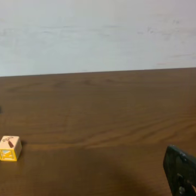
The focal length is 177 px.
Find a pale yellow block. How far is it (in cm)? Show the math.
Position in the image: (8, 147)
Edges: (9, 135), (9, 160)
Span in pixels = 160 − 135 = 25 px
Real span ≈ 4.2 cm
Depth = focal length × real span ÷ span in pixels = 177 × 4.2 ÷ 25 = 29.7 cm
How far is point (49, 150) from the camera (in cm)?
31.9
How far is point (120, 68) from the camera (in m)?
0.604
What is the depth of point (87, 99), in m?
0.466
